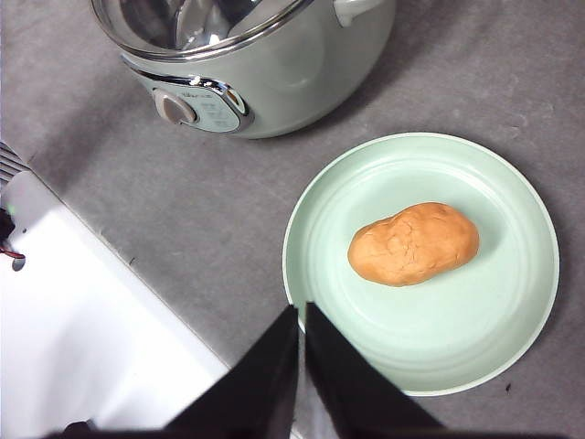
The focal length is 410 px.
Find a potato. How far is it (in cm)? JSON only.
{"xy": [430, 238], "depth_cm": 28.4}
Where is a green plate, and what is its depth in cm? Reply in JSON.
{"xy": [443, 334], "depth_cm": 30.7}
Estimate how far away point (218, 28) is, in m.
0.437
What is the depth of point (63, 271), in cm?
44.4
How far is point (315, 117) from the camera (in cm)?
36.9
